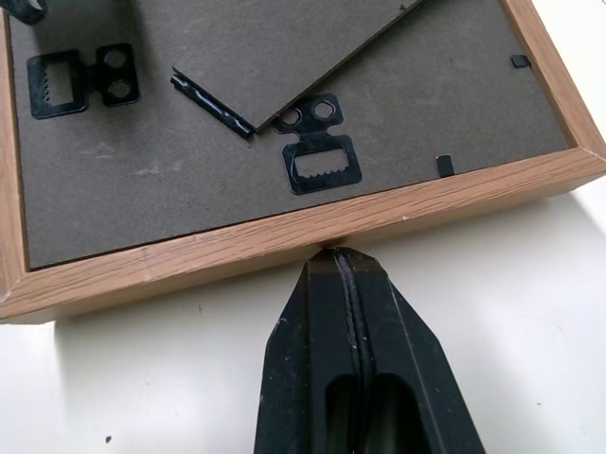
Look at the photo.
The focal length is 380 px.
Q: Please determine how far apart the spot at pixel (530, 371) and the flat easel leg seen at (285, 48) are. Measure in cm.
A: approx. 11.8 centimetres
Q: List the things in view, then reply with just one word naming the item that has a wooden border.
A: Frame
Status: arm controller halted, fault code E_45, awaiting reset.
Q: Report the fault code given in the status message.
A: Fault code E_45
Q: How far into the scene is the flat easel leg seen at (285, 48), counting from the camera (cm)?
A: approx. 10.7 centimetres
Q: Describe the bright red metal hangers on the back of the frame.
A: The metal hangers on the back of the frame are black, not red.
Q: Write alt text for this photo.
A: A dark gripper sits at the edge of a wood-rimmed frame lying face down on a white surface.
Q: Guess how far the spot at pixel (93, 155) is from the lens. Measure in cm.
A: approx. 9.6 centimetres
